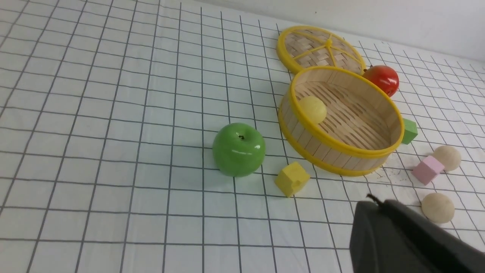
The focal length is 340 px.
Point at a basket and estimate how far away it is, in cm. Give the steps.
Pixel: (341, 149)
Edges: (288, 89), (391, 153)
Apparent size = sqrt((391 - 288)^2 + (153 - 89)^2) = 121 px
Actual size ≈ 20.1 cm
Distance = focal length * actual size / apparent size = 340 * 20.1 / 121 = 56.5 cm
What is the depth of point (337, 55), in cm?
77.8
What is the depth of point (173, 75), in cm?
64.3
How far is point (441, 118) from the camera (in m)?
0.799
